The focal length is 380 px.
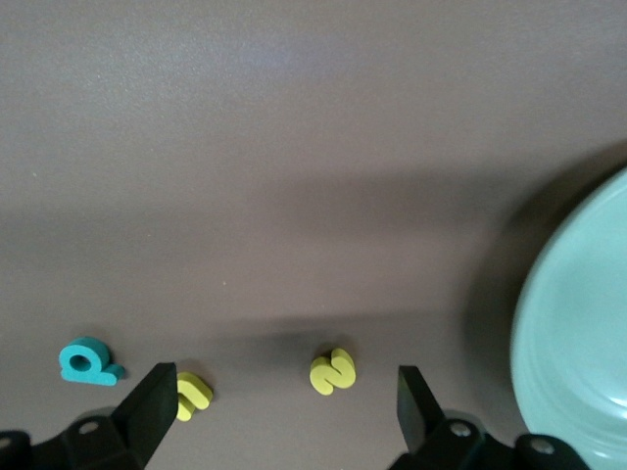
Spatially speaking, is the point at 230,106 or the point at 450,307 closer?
the point at 230,106

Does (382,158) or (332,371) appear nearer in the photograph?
(382,158)

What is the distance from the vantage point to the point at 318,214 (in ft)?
0.620

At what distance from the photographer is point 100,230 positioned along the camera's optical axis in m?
0.195

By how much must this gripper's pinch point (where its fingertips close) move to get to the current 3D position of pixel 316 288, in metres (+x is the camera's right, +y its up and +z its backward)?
(0.011, 0.032, -0.036)

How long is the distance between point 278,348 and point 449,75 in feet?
0.531

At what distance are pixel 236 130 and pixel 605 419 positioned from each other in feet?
0.823

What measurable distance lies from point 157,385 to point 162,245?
0.084m

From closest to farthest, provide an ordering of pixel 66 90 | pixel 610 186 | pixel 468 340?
pixel 610 186
pixel 66 90
pixel 468 340

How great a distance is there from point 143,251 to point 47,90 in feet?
0.286

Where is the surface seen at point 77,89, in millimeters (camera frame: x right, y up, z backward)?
(-112, 69, -176)

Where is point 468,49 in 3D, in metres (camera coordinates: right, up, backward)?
(0.067, 0.083, -0.166)

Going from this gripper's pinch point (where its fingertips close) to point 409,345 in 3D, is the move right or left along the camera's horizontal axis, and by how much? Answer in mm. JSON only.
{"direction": "right", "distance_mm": 62}

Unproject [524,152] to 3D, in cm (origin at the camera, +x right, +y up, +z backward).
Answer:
(9.8, 4.0, -17.7)

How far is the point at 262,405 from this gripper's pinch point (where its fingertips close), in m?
0.073

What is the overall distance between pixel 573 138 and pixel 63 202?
0.822 ft

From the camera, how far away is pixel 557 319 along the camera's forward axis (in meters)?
0.194

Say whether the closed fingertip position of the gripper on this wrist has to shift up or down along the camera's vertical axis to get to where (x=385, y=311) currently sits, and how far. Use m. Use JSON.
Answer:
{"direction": "up", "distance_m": 0.020}

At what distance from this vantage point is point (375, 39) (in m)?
0.166

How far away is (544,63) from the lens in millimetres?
166

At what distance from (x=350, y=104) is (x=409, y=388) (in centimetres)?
12.2

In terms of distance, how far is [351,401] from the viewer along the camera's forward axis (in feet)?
0.718

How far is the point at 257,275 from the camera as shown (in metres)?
0.199

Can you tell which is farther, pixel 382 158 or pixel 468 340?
pixel 468 340

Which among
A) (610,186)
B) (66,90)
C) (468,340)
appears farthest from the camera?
(468,340)

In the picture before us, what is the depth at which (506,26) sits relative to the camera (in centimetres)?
16.3

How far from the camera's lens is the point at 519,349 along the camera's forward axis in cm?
17.5
